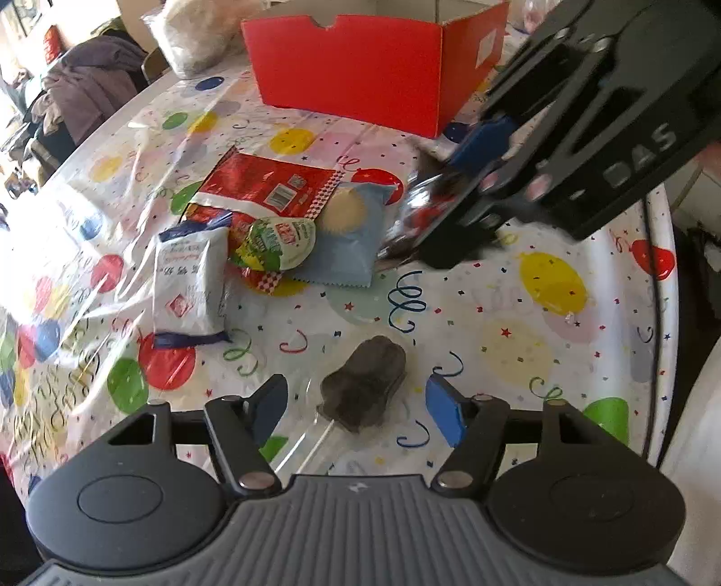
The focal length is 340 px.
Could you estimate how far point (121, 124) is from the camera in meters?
0.376

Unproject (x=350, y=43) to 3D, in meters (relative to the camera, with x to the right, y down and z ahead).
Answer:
(-0.005, -0.210, 0.218)

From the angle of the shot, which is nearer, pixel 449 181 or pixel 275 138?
pixel 449 181

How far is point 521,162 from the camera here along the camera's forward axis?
81 mm

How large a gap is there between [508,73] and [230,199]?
0.179 metres

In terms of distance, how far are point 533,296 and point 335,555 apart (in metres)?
0.190

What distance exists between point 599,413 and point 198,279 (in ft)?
0.797

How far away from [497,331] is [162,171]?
33.5 centimetres

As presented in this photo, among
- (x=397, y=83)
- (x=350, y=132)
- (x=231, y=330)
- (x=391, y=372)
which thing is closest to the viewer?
(x=391, y=372)

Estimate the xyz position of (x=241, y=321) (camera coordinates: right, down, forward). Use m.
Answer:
(-0.070, 0.013, 0.196)

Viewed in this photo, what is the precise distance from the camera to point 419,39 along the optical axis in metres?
0.189

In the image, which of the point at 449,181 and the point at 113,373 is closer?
the point at 449,181

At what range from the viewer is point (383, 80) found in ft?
0.776

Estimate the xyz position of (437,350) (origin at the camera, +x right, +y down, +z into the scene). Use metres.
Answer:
(0.044, 0.027, 0.179)

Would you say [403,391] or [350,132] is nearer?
[403,391]

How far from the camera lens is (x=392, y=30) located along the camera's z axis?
0.192m

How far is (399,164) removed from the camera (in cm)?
25.2

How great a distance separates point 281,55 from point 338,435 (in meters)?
0.324

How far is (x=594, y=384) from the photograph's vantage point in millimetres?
157

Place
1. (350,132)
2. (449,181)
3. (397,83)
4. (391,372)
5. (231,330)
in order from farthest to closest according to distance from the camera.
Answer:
(350,132) > (397,83) > (231,330) > (391,372) > (449,181)

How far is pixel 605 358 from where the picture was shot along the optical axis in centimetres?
16.3

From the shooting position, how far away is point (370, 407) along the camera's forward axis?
0.160 metres

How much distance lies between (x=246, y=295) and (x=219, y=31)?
46.5cm
